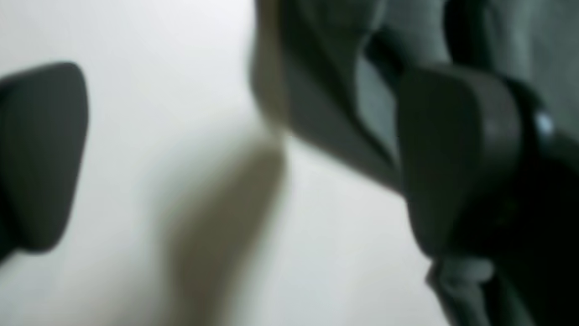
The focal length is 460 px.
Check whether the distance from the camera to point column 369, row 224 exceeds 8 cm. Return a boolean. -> true
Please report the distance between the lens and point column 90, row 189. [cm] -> Maybe 12.0 cm.
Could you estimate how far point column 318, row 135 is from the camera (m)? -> I'd estimate 0.150 m.
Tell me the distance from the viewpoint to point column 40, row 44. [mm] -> It's about 109 mm away.
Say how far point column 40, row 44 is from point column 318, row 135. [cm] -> It's about 8.6 cm.
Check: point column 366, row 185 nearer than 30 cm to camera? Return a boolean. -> true
